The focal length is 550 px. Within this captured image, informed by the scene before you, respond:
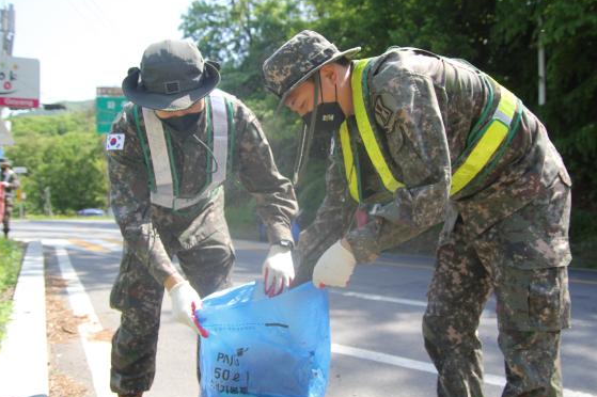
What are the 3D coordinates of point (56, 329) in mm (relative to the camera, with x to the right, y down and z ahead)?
(-1993, 1076, 4569)

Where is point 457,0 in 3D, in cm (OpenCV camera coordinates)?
(373, -464, 1277)

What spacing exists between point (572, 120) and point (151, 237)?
10231 millimetres

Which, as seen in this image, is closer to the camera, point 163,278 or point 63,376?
point 163,278

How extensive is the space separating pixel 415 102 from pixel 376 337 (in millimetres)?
3006

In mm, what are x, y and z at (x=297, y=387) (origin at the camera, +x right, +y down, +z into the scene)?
(-3, 635, 1838)

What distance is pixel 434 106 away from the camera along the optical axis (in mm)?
1624

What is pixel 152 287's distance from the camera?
239 cm

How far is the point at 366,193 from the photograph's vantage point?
2072mm

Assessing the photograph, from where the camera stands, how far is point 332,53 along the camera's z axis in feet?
6.14

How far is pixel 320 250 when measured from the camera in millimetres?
2318

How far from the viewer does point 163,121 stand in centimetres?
229

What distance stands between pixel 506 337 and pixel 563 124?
9982 millimetres

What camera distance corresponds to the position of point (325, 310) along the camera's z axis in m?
2.00

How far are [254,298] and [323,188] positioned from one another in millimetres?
13021

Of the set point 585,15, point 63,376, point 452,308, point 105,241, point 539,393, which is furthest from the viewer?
point 105,241

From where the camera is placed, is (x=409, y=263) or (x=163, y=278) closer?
(x=163, y=278)

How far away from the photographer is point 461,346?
7.08ft

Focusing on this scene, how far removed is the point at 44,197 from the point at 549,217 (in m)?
77.8

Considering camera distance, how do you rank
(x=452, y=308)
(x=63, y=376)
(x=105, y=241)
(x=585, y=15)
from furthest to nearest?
1. (x=105, y=241)
2. (x=585, y=15)
3. (x=63, y=376)
4. (x=452, y=308)

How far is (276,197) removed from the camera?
7.96 feet

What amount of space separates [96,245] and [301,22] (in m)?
10.3

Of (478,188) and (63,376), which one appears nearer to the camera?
(478,188)
